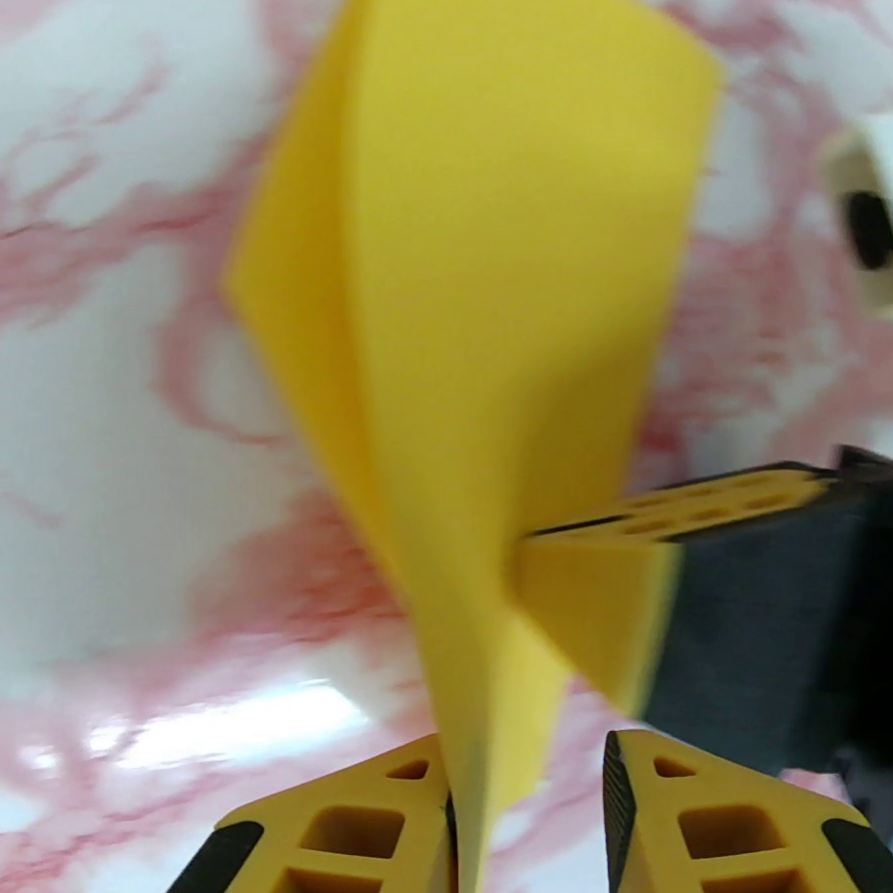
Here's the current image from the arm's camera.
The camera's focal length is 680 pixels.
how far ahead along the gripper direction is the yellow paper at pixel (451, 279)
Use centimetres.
7
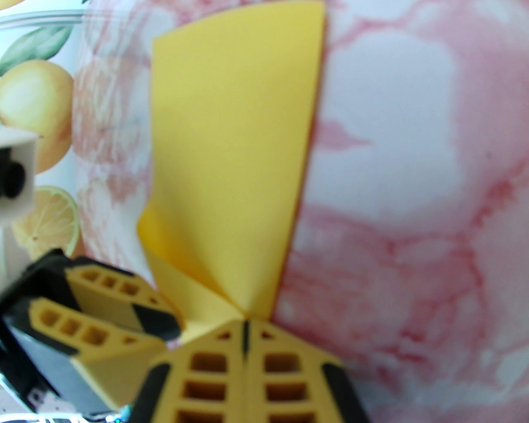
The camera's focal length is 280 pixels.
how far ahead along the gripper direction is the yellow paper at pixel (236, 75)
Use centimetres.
3
